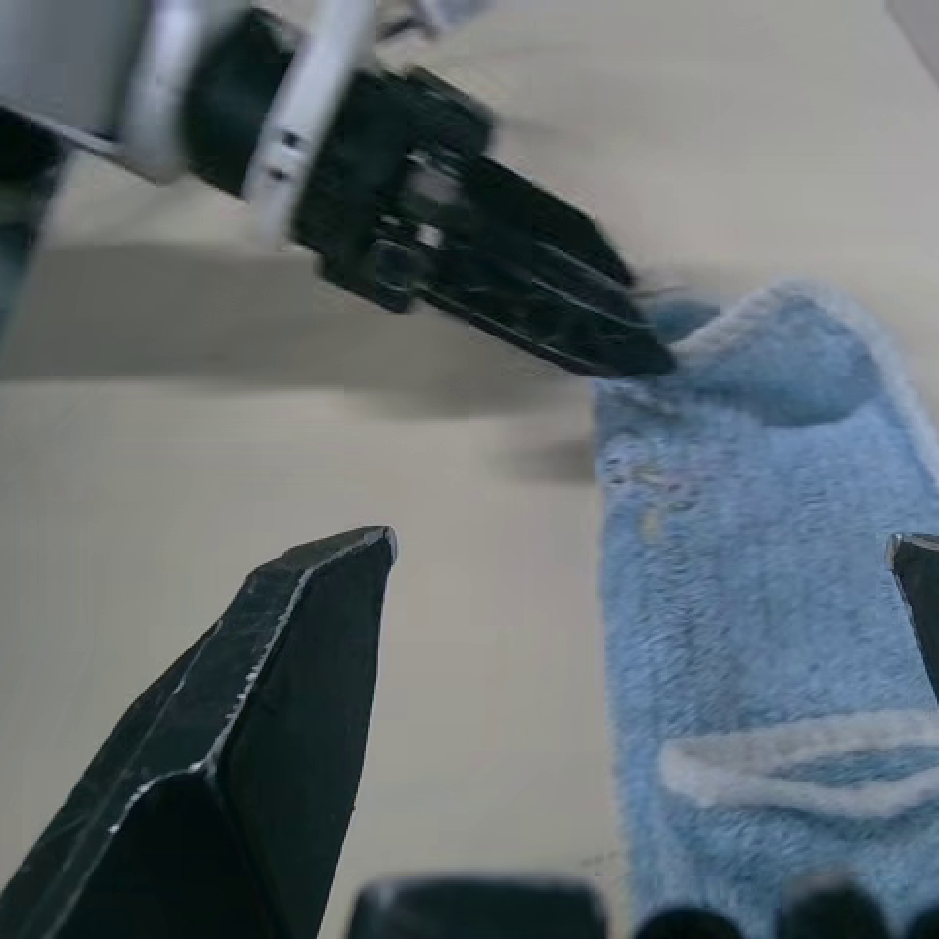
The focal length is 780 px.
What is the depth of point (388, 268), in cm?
19.6
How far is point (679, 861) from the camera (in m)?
0.175
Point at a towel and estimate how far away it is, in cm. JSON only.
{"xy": [783, 754], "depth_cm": 19.0}
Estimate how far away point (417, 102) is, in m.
0.189
